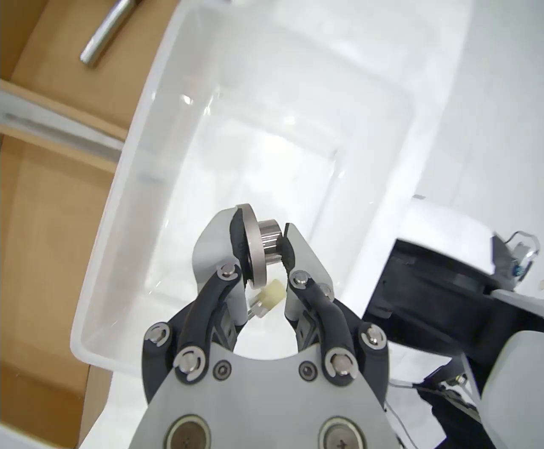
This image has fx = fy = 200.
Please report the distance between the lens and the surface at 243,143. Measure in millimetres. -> 239 millimetres
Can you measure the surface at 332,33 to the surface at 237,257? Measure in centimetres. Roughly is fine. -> 30 centimetres
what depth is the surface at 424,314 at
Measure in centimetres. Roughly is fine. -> 63 centimetres
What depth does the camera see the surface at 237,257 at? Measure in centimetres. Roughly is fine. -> 11 centimetres
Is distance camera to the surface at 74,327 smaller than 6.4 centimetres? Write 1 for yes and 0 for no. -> 0
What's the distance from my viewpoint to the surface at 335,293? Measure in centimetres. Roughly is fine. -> 27 centimetres
